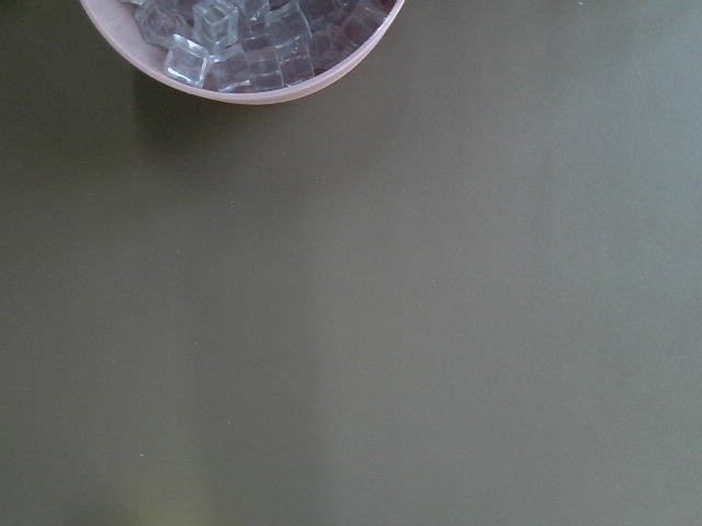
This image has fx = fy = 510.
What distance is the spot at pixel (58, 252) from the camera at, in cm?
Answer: 38.2 centimeters
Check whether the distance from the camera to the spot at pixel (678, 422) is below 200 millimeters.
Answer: No
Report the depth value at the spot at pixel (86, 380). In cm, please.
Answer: 38.5 centimeters
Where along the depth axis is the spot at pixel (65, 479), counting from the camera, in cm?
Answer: 38.9 centimeters
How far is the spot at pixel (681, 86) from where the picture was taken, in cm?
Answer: 35.8 centimeters
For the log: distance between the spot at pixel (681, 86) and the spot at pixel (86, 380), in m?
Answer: 0.487 meters
